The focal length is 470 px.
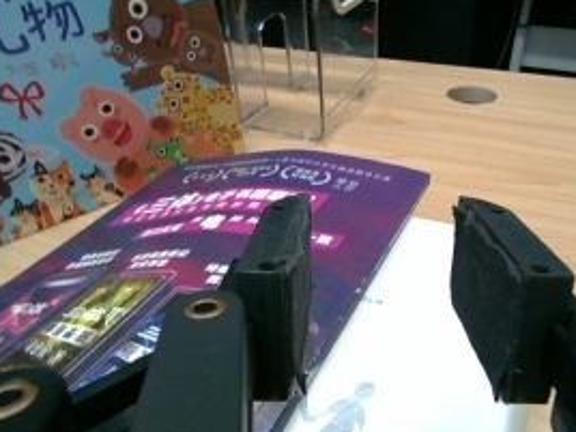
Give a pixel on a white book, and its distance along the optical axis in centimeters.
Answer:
(407, 390), 14.9 centimeters

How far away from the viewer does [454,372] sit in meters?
0.152

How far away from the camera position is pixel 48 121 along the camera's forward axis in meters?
0.301

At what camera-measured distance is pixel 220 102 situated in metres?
0.353

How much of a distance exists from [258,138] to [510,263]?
34.7 cm

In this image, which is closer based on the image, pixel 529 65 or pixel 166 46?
pixel 166 46

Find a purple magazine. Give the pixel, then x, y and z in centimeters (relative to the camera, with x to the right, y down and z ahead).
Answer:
(170, 241), at (-5.3, 1.2, 22.6)

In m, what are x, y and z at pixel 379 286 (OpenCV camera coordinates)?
(0.038, 0.029, 0.189)

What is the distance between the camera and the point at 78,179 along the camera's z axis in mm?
321

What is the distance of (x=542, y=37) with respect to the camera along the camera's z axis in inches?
63.64

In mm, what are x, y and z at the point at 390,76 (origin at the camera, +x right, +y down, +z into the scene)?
(115, -156, 513)

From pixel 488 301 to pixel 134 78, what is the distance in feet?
0.953

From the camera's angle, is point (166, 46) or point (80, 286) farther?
point (166, 46)

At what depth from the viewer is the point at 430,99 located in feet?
1.467

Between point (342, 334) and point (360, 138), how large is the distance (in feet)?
0.811

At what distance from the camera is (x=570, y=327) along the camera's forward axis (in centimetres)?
6.7

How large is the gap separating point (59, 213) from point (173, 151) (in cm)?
8.4

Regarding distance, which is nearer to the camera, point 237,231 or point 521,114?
point 237,231

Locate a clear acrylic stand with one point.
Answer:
(299, 48)

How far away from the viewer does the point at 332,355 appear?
0.164 meters
